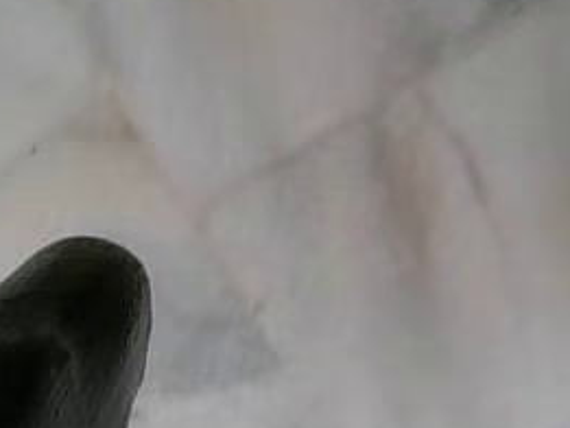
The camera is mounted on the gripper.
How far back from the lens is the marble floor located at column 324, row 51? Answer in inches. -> ~25.2 in
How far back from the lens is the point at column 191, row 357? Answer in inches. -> ~28.0 in
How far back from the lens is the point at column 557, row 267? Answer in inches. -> ~24.0 in
